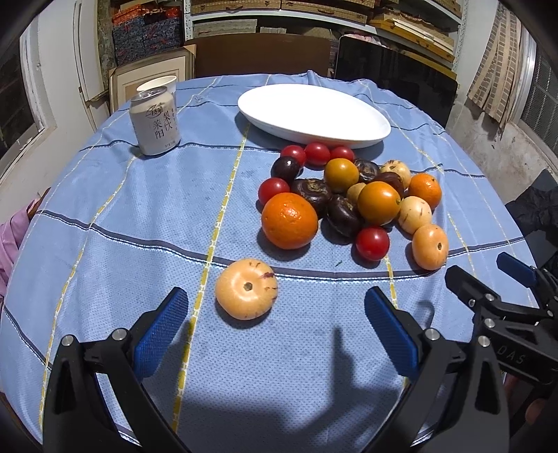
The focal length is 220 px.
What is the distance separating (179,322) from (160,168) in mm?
214

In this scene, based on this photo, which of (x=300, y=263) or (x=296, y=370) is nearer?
(x=296, y=370)

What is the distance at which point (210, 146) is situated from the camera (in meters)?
0.270

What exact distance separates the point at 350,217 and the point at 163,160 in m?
0.241

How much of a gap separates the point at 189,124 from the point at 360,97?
1.382 feet

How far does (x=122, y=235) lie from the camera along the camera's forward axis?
17.5cm

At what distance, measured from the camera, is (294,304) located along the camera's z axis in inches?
5.97

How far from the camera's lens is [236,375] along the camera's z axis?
11.6 centimetres

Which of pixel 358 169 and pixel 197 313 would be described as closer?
pixel 197 313

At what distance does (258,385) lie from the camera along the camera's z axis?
0.113m

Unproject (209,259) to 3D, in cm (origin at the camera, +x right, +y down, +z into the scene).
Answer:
(-5.4, 2.4, 16.9)

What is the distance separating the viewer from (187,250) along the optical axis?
172 millimetres

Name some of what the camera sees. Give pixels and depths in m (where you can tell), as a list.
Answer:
- blue checked cloth (139, 216): 0.191 m
- drink can (155, 122): 0.217 m
- empty white oval plate (314, 115): 0.338 m
- paper cup (160, 83)

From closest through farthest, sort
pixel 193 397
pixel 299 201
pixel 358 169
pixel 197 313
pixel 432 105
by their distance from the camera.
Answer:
pixel 193 397 < pixel 197 313 < pixel 299 201 < pixel 358 169 < pixel 432 105

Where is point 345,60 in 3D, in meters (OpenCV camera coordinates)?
(1.102, -2.681, 2.472)

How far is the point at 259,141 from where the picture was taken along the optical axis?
0.913ft

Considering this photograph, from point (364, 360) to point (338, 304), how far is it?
49 mm

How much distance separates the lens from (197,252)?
0.172m
